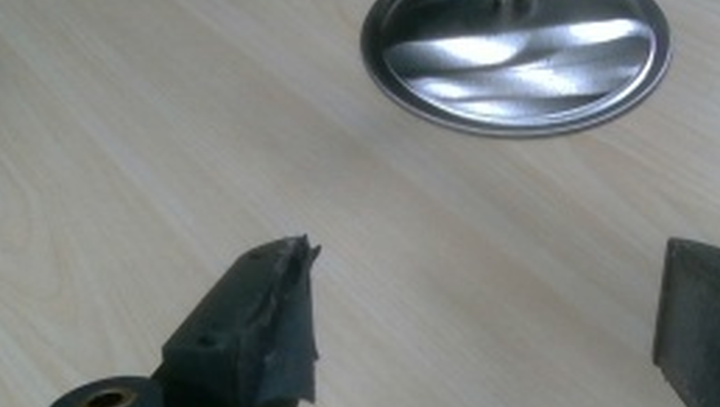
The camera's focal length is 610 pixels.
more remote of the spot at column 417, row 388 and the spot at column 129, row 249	the spot at column 129, row 249
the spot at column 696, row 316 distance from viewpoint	84mm
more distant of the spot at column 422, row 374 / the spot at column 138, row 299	the spot at column 138, row 299
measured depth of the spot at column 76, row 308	229mm
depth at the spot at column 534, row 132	249mm
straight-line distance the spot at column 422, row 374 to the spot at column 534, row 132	115mm
